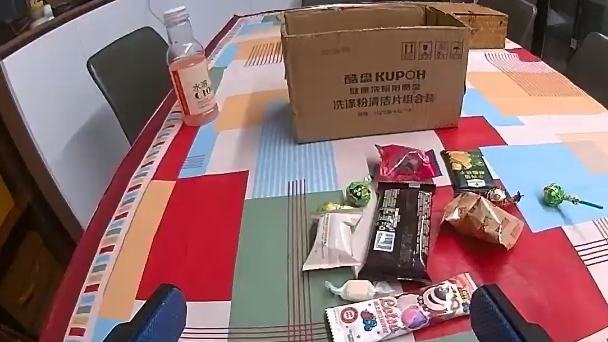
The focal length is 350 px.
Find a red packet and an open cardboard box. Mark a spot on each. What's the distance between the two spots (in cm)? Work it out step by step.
Red packet: at (406, 162), depth ≈ 37.9 cm
Open cardboard box: at (374, 77), depth ≈ 39.9 cm
Difference in the image plane ≈ 11.0 cm
Depth difference = 39.9 − 37.9 = 2.0 cm
Total distance = √(difference in the image plane² + depth difference²) = √(11.0² + 2.0²) = 11.2 cm
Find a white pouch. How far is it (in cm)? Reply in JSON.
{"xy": [332, 241], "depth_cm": 29.6}
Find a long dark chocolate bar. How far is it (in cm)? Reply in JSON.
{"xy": [400, 231], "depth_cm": 30.9}
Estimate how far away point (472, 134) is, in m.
0.450
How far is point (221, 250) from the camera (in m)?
0.325
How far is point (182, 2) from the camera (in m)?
1.818
